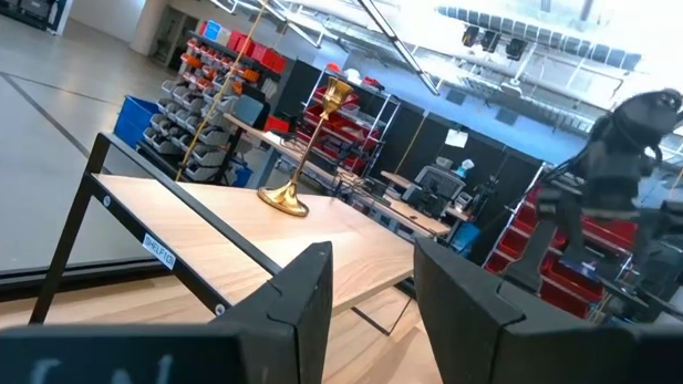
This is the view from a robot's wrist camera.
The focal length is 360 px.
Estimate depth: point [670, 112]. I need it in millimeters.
~480mm.
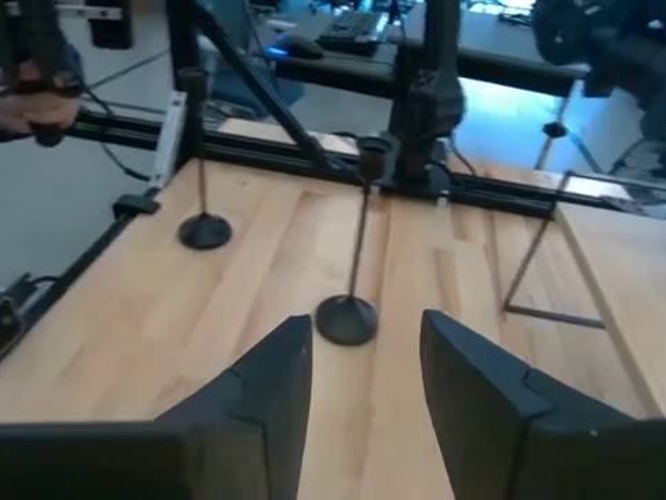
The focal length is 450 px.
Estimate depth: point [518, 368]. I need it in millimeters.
~76mm.
